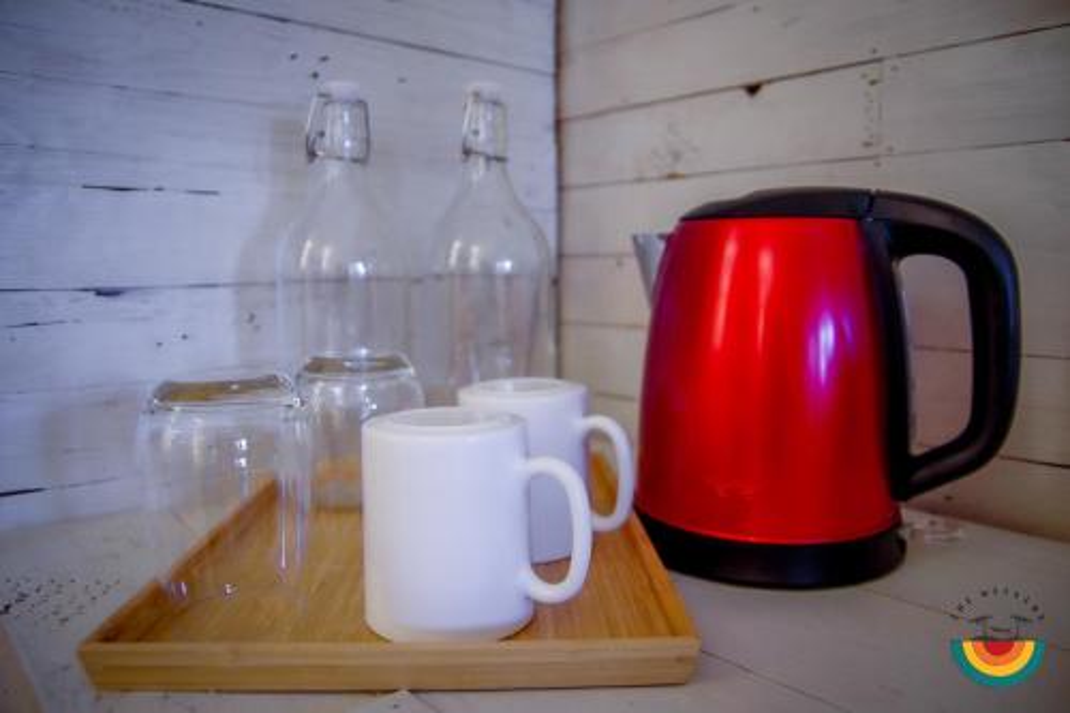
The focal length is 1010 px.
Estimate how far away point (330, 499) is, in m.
0.607
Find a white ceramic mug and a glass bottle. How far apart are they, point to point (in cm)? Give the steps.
White ceramic mug: pixel (456, 525), depth ≈ 41.5 cm
Glass bottle: pixel (482, 270), depth ≈ 75.2 cm
Gap in the image plane ≈ 13.3 cm
Depth gap = 75.2 - 41.5 = 33.7 cm
Straight-line distance = √(gap in the image plane² + depth gap²) = √(13.3² + 33.7²) = 36.2 cm
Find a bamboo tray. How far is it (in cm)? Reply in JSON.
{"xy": [362, 660], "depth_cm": 40.6}
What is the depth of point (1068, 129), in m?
0.545
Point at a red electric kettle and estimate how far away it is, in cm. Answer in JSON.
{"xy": [803, 382], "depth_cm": 48.8}
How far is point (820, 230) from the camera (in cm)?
49.2
